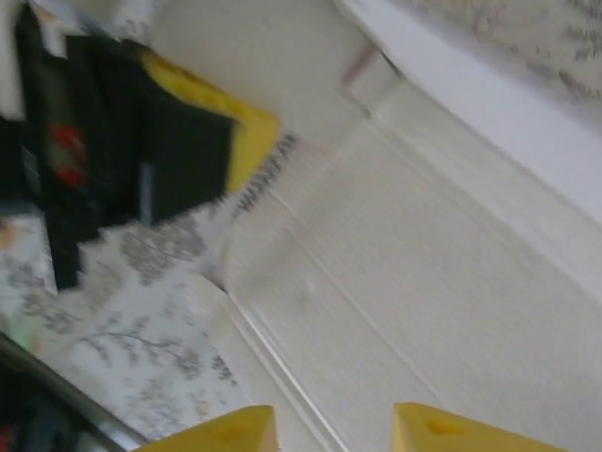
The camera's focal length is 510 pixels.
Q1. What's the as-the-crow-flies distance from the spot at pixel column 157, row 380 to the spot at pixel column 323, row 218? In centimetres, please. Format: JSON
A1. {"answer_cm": 14.9}

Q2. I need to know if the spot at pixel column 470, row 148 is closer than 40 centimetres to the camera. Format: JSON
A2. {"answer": true}

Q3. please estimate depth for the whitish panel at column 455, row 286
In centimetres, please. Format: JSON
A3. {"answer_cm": 23.2}

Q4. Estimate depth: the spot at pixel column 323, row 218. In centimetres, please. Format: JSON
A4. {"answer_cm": 27.5}

